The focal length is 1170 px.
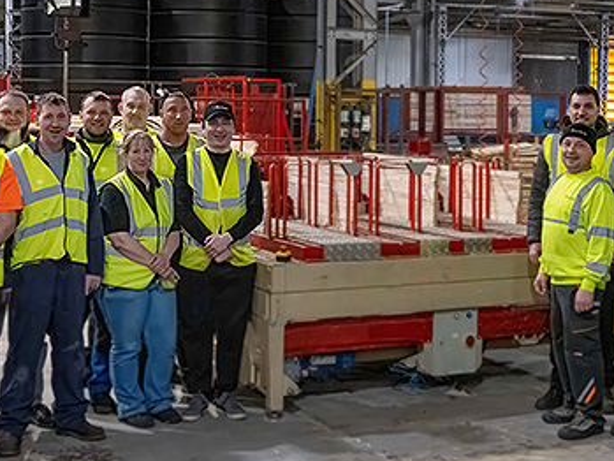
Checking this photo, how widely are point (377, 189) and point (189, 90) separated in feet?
33.8

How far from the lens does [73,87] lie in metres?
18.1

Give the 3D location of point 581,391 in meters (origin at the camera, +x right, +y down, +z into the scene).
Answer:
(1.72, 1.01, 7.23)

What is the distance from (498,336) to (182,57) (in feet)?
37.1

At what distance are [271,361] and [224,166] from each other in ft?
4.28

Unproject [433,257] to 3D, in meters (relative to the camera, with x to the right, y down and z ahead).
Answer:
(0.88, 0.19, 8.11)

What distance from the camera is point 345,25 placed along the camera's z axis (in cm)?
1875

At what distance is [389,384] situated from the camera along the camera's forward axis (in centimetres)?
882

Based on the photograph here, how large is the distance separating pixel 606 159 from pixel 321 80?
33.6ft

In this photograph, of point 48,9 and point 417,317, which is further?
point 48,9

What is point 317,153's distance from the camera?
10055 mm

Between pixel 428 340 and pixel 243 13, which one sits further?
pixel 243 13

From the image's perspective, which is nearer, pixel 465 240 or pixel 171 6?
pixel 465 240

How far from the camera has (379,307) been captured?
26.1ft

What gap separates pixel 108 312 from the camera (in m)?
7.57

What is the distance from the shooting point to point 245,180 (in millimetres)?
7698

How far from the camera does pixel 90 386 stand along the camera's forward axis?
809 centimetres

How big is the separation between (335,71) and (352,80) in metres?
1.36

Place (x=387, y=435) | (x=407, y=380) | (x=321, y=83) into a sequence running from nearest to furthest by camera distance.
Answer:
(x=387, y=435)
(x=407, y=380)
(x=321, y=83)

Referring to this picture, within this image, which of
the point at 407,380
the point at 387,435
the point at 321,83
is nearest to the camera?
the point at 387,435

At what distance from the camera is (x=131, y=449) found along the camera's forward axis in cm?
709

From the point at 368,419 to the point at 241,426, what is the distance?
0.84 metres

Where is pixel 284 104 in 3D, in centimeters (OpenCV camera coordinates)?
(-27, -150, 1411)
